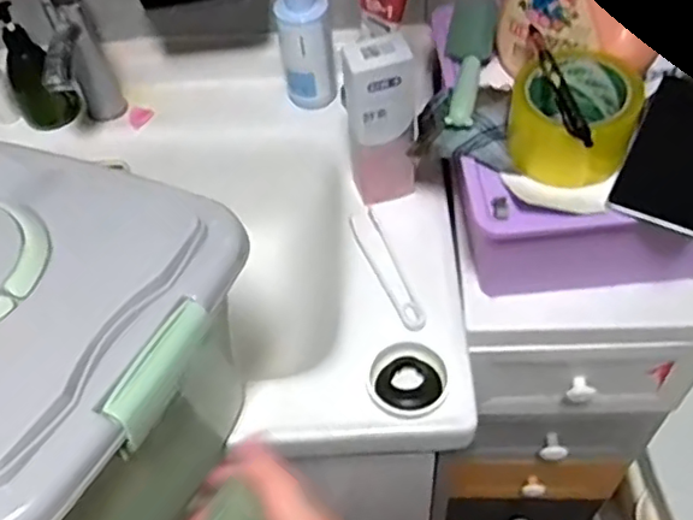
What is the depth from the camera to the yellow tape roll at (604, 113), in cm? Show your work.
Edges: (508, 117), (641, 117)
Actual span parallel to the image plane ≈ 11.0 cm
Span in the image = 641 - 508 = 133 px
Focal length ≈ 690 px
Depth = focal length × actual span / span in the image = 690 × 11.0 / 133 = 57.1 cm
